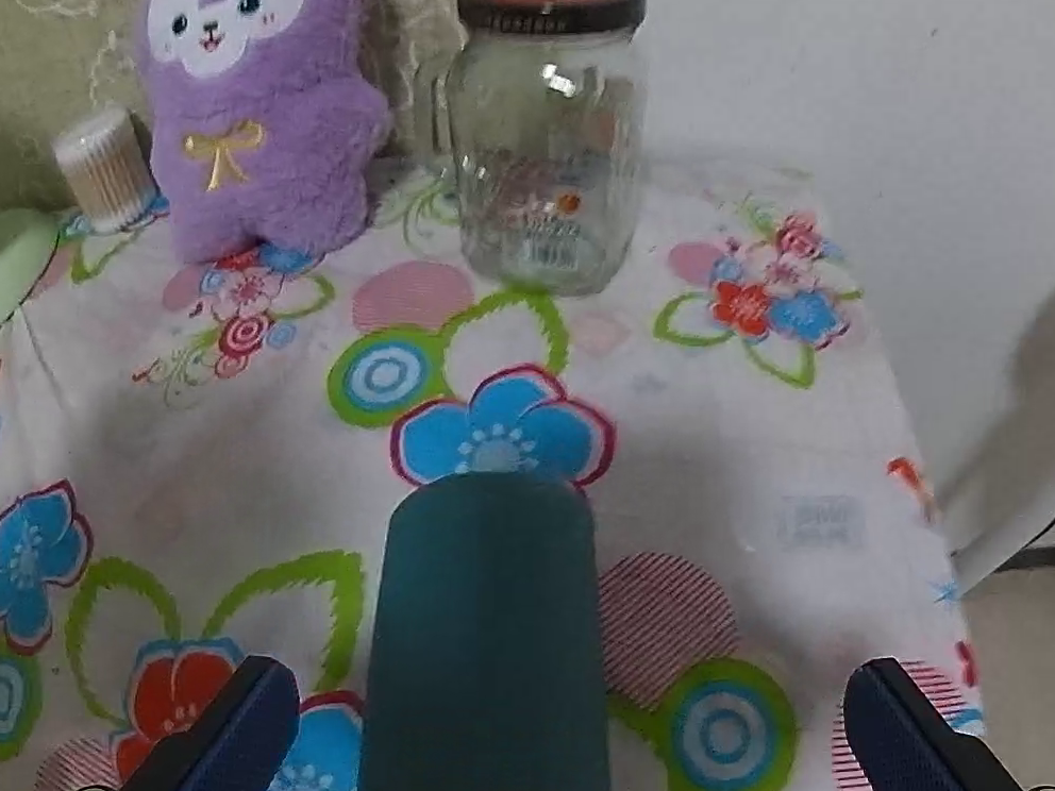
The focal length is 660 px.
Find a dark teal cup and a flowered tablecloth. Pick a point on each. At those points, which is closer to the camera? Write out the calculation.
Dark teal cup: pixel (486, 674), depth ≈ 15.1 cm
Flowered tablecloth: pixel (182, 430), depth ≈ 25.2 cm
Depths: 15.1 < 25.2
Answer: dark teal cup
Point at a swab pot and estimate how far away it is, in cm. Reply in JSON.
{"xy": [101, 163], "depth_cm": 29.8}
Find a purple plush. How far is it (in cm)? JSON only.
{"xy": [258, 59], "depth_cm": 23.1}
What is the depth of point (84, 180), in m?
0.30
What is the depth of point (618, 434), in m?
0.26
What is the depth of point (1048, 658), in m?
0.93
